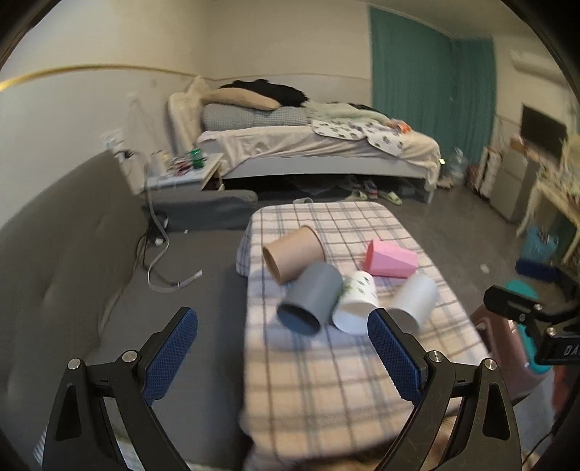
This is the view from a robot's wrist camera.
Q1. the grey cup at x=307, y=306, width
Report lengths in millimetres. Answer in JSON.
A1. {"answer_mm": 67}

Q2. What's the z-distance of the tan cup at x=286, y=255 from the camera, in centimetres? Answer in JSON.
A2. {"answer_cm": 35.9}

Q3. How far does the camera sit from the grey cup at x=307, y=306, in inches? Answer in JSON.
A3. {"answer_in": 10.9}

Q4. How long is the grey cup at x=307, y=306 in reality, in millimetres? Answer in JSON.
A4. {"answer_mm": 115}

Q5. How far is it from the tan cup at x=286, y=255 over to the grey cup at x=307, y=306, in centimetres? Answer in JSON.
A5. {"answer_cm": 10.5}

